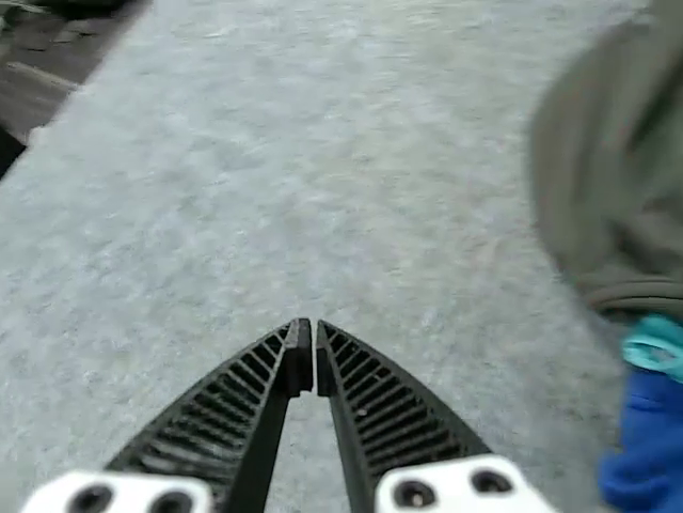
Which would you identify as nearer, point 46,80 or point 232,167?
point 232,167

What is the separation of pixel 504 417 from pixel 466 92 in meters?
0.199

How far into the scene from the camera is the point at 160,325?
1.058 feet

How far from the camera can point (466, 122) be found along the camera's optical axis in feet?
1.009

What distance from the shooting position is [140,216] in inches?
14.23

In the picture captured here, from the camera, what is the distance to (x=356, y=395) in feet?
0.336

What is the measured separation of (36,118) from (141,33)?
1355 mm

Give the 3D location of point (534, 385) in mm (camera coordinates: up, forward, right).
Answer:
(-67, 244, 103)

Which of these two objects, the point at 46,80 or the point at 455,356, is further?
the point at 46,80

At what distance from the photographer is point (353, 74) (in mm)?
348

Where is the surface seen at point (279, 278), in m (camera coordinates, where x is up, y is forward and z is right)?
(-0.017, 0.308, -0.031)

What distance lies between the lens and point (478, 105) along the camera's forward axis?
310mm

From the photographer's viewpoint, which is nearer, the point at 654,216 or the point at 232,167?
the point at 654,216

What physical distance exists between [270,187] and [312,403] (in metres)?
0.147

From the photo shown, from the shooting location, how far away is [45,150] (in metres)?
0.420

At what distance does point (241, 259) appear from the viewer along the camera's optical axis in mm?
321

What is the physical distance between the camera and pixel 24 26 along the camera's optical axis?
176.5 cm

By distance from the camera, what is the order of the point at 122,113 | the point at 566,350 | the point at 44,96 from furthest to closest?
1. the point at 44,96
2. the point at 122,113
3. the point at 566,350

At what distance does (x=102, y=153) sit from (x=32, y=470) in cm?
23.7

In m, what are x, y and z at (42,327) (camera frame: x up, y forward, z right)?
(-0.055, 0.353, -0.207)

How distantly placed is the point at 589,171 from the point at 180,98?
0.300 m

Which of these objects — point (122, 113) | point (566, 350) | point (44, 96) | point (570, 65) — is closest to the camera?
point (566, 350)

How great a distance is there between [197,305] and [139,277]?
5.6 cm
